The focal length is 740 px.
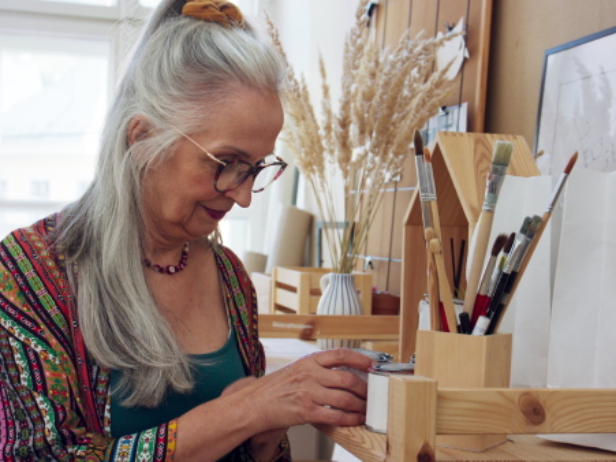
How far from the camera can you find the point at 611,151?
1.23m

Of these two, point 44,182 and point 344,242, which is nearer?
point 344,242

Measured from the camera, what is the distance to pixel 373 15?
2.50 m

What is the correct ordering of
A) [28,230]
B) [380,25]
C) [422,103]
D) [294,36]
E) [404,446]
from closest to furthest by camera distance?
[404,446], [28,230], [422,103], [380,25], [294,36]

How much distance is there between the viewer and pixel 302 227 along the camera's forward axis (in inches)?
116

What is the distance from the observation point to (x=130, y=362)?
3.58 ft

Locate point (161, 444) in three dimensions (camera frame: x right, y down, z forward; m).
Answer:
(-0.19, 0.28, 0.96)

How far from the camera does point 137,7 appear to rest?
3492mm

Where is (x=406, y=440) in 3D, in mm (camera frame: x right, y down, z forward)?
(93, 198, 699)

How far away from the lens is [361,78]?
182cm

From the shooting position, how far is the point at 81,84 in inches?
137

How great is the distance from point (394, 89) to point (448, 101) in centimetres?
18

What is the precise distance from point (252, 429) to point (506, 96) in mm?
993

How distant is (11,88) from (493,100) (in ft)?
8.21

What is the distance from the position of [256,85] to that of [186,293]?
1.24ft

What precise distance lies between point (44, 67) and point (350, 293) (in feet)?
7.42

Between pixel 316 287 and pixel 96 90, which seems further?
pixel 96 90

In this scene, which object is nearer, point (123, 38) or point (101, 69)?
point (123, 38)

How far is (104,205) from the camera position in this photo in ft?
3.81

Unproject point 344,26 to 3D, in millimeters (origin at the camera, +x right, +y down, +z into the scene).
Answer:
(132, -734, 2665)

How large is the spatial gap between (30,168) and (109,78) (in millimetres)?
560

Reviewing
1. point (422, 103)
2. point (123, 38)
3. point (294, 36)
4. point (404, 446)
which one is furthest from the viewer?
point (294, 36)

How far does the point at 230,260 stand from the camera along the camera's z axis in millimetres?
1370
